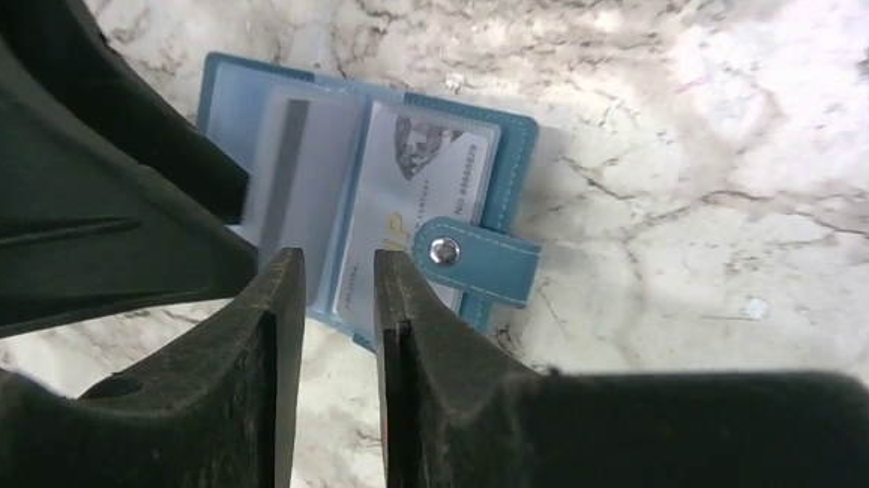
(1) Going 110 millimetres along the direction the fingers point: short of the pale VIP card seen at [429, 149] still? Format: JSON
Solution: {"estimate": false}
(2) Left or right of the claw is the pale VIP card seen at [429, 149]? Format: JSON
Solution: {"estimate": "right"}
